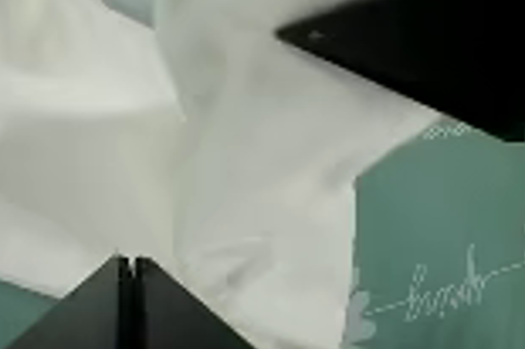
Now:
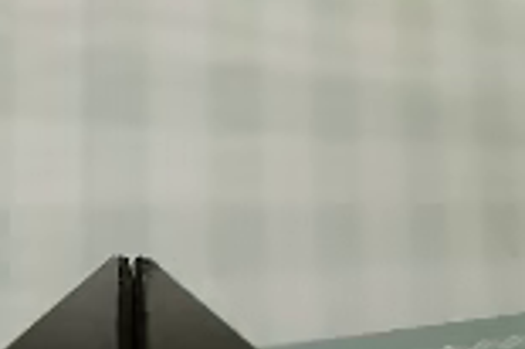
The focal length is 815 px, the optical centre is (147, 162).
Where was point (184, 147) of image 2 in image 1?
out of view
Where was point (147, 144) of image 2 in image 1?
out of view
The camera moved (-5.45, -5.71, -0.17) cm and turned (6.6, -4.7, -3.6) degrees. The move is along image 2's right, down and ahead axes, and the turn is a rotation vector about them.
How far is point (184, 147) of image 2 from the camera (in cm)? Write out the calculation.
Same point in image 1: out of view, so can't triangulate
Depth ≈ 44.0 cm
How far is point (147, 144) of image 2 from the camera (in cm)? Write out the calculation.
Same point in image 1: out of view, so can't triangulate
Depth ≈ 42.9 cm
